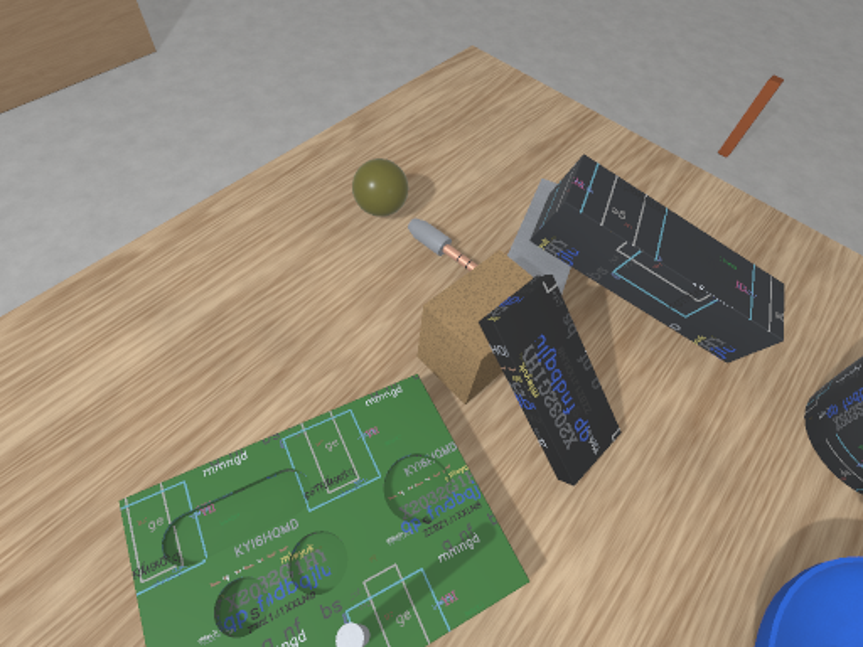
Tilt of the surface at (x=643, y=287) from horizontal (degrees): 90
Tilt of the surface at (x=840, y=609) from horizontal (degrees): 36
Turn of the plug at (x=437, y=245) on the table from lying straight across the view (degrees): 41
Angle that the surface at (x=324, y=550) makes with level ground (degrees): 0
